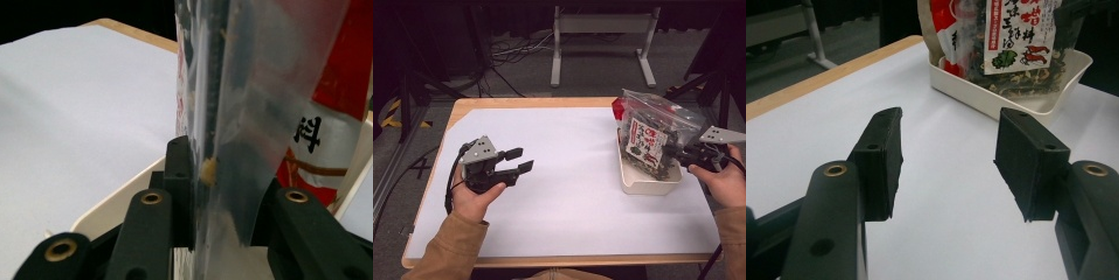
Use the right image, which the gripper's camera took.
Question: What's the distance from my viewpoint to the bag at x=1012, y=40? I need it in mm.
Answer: 358

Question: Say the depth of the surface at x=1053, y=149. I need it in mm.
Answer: 79

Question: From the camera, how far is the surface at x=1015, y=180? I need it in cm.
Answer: 9.6

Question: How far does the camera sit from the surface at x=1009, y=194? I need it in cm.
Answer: 30.6

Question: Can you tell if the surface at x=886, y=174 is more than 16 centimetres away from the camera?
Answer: nope

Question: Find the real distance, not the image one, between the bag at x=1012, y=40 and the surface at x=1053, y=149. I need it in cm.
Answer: 32.4

